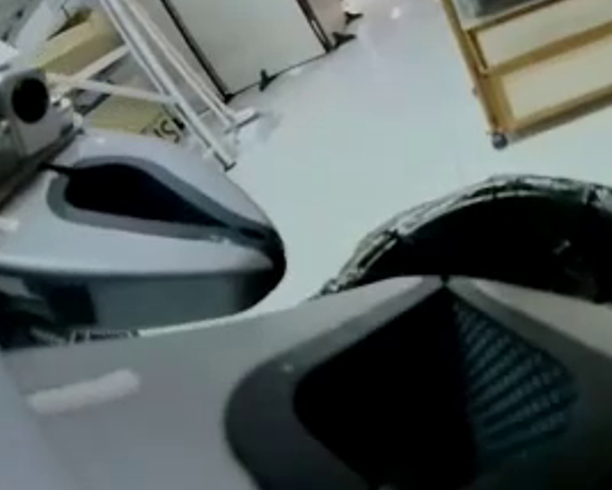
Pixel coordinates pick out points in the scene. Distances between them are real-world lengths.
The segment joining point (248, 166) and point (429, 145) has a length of seventy-nine centimetres.
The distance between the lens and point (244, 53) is two hundred sixteen centimetres.
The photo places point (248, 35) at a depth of two hundred four centimetres.
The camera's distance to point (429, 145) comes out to eighty centimetres.
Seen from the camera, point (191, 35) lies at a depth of two hundred twenty centimetres.
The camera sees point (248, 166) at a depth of one hundred thirty-nine centimetres.
